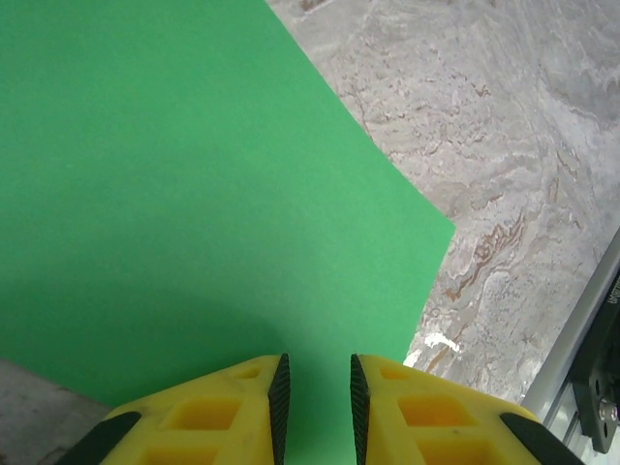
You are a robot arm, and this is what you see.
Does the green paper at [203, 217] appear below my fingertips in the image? no
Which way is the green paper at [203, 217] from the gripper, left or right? left
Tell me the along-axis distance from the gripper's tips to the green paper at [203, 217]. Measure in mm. 10 mm
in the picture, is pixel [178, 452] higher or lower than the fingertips lower
